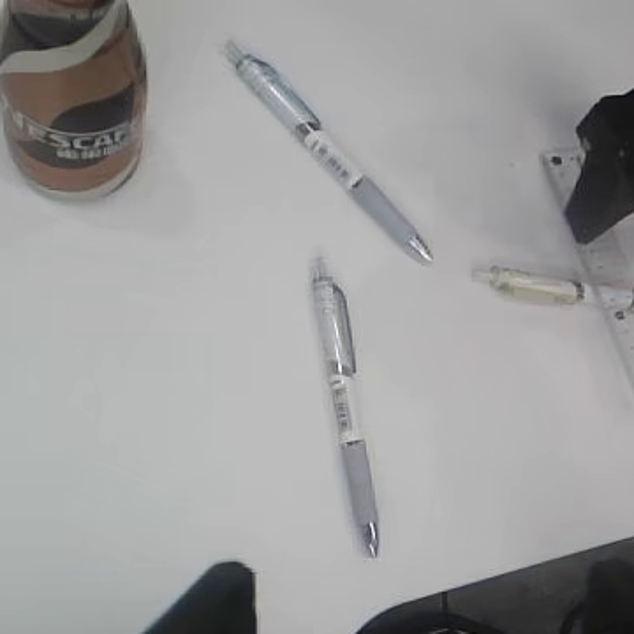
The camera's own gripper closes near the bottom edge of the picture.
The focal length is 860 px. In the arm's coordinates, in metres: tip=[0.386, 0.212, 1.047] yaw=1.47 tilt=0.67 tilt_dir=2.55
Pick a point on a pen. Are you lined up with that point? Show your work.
Pen: at (293, 113)
Spot straight below the gripper: (190, 591)
Error right in the picture ≈ 0.038 m
Error up in the picture ≈ 0.238 m
Picture right, in the arm's axes = (cos(yaw), sin(yaw)) = (cos(1.47), sin(1.47)) = (0.101, 0.995)
Picture up, in the arm's axes = (-sin(yaw), cos(yaw)) = (-0.995, 0.101)
Move = error right × picture right + error up × picture up = 0.038 × (0.101, 0.995) + 0.238 × (-0.995, 0.101) = (-0.233, 0.062) m
New position = tip + move = (0.386, 0.212) + (-0.233, 0.062) = (0.153, 0.274) m
Distance to move = √((-0.233)² + 0.062²) = 0.241 m
Lined up (within 0.02 m)? 0.241 ≥ 0.02, so no
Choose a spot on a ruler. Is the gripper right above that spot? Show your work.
Ruler: at (603, 256)
Spot straight below the gripper: (190, 591)
Error right in the picture ≈ 0.221 m
Error up in the picture ≈ 0.187 m
Picture right, in the arm's axes = (cos(yaw), sin(yaw)) = (cos(1.47), sin(1.47)) = (0.101, 0.995)
Picture up, in the arm's axes = (-sin(yaw), cos(yaw)) = (-0.995, 0.101)
Move = error right × picture right + error up × picture up = 0.221 × (0.101, 0.995) + 0.187 × (-0.995, 0.101) = (-0.164, 0.239) m
New position = tip + move = (0.386, 0.212) + (-0.164, 0.239) = (0.222, 0.451) m
Distance to move = √((-0.164)² + 0.239²) = 0.290 m
Lined up (within 0.02 m)? 0.290 ≥ 0.02, so no
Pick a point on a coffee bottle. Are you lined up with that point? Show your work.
Coffee bottle: at (71, 69)
Spot straight below the gripper: (190, 591)
Error right in the picture ≈ -0.062 m
Error up in the picture ≈ 0.183 m
Picture right, in the arm's axes = (cos(yaw), sin(yaw)) = (cos(1.47), sin(1.47)) = (0.101, 0.995)
Picture up, in the arm's axes = (-sin(yaw), cos(yaw)) = (-0.995, 0.101)
Move = error right × picture right + error up × picture up = -0.062 × (0.101, 0.995) + 0.183 × (-0.995, 0.101) = (-0.188, -0.043) m
New position = tip + move = (0.386, 0.212) + (-0.188, -0.043) = (0.198, 0.169) m
Distance to move = √((-0.188)² + (-0.043)²) = 0.193 m
Lined up (within 0.02 m)? 0.193 ≥ 0.02, so no
